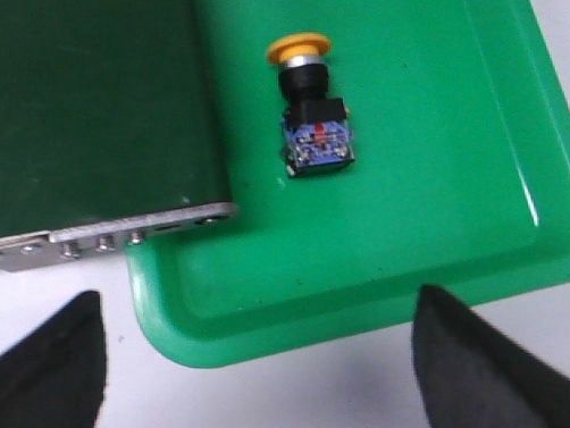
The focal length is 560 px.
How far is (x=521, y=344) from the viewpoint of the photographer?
1.074ft

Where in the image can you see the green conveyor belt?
(38,90)

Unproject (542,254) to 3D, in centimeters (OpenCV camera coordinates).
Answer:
(14.5, 2.3, 32.8)

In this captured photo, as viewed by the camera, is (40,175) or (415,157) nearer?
(40,175)

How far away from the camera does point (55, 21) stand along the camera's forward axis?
0.841ft

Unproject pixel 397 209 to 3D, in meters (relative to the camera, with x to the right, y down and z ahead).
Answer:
(0.067, -0.003, 0.339)

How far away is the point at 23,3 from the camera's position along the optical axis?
255 mm

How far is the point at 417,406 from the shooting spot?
1.023ft

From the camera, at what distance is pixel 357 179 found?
33.9cm

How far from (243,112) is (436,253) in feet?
0.467

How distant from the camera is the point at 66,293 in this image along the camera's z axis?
0.295 m

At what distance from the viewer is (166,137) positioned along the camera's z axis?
9.97 inches

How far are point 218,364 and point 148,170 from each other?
0.100 m

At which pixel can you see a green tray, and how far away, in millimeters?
[444, 226], 341 millimeters

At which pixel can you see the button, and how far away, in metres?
(312,110), 0.311 metres

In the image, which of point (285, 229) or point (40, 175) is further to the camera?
point (285, 229)

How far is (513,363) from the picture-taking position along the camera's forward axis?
86 mm

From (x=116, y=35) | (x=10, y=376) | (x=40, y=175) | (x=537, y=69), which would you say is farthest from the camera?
(x=537, y=69)

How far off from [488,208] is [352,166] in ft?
0.285

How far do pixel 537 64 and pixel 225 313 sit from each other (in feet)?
0.777
